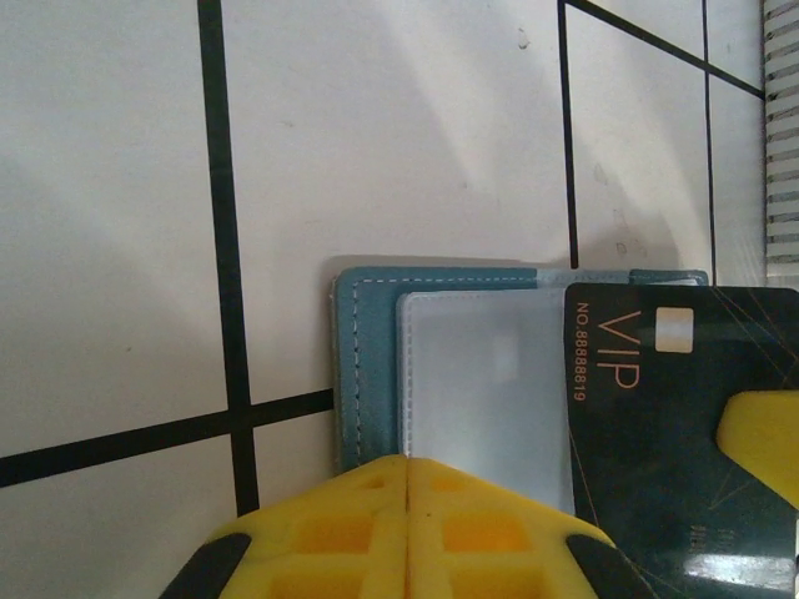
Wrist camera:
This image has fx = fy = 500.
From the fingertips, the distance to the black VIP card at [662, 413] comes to 69 mm.
